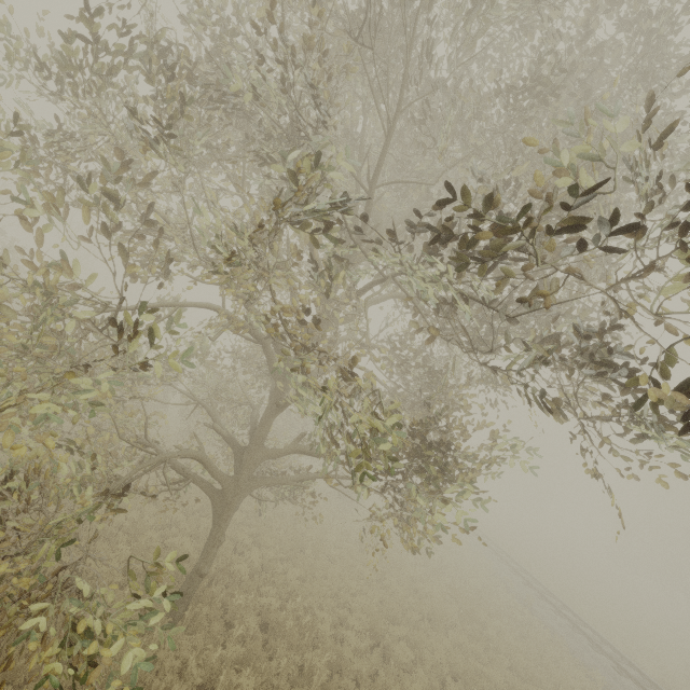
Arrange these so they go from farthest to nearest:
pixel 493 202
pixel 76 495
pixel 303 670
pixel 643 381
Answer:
pixel 303 670 > pixel 76 495 > pixel 493 202 > pixel 643 381

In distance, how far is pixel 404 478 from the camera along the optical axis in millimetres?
6441

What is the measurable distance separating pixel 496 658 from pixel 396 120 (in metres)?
17.0

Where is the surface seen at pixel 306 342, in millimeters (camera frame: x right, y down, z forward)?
(-520, -37, 4691)

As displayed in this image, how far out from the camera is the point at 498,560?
78.2 ft

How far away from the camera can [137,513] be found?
10.7 metres

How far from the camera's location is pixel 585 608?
77.3 ft

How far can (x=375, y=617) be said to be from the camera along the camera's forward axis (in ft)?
36.7

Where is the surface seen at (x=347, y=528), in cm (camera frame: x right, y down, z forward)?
(14, 934, 1753)

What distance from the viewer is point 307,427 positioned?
22.2 metres

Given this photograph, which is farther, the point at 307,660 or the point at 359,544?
the point at 359,544

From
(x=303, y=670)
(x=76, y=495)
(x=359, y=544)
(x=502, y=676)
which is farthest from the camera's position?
(x=359, y=544)

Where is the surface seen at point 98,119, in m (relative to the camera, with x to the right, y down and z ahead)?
(-4.01, -3.68, 5.62)

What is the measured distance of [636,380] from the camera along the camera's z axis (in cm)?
260

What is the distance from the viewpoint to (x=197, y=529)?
39.1 ft

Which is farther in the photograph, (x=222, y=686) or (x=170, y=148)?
(x=222, y=686)

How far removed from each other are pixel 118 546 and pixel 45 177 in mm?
8931

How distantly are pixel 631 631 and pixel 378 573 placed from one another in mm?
22164

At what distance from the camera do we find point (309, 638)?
8.57m

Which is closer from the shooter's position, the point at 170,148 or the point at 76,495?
the point at 170,148
